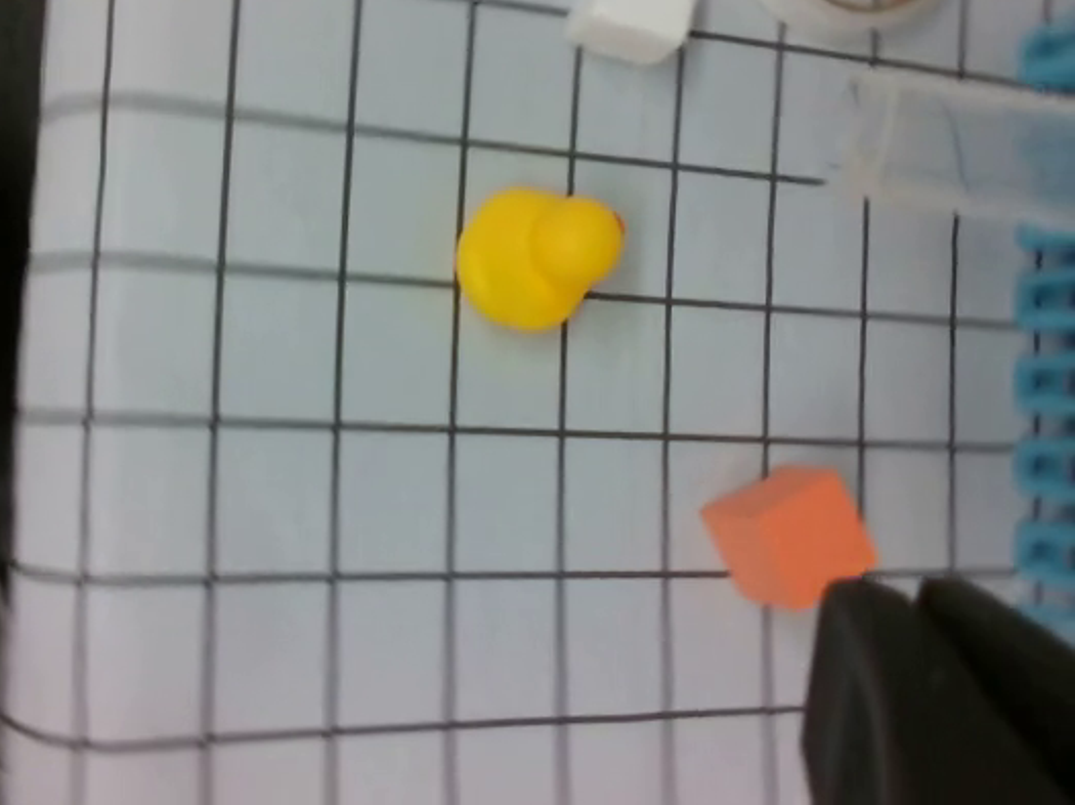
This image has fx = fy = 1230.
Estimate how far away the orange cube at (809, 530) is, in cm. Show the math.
Physical size ~ 5.6 cm
Edges: (730, 570), (855, 508)
Size in the image = sqrt((855 - 730)**2 + (570 - 508)**2) = 140 px
Distance = focal length * physical size / size in the image = 1230 * 5.6 / 140 = 49.2 cm
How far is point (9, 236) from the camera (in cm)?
124.3
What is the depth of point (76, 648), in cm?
43.6
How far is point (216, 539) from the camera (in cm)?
45.2
